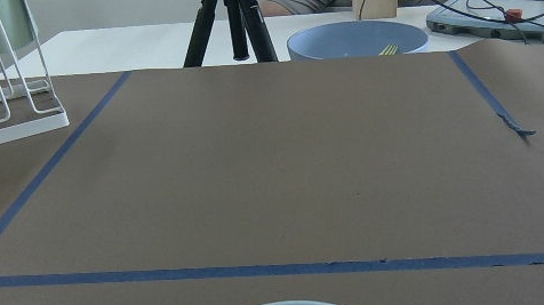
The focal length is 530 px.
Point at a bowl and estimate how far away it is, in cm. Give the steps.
Location: (351, 38)
Edge pixels: (287, 43), (426, 33)
Size in the image = sqrt((426 - 287)**2 + (43 - 33)**2) = 139 px
True size ~ 19.6 cm
Distance from the camera = focal length * true size / size in the image = 530 * 19.6 / 139 = 74.7 cm
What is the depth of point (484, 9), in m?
1.068
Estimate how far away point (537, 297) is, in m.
0.288
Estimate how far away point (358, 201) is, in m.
0.381
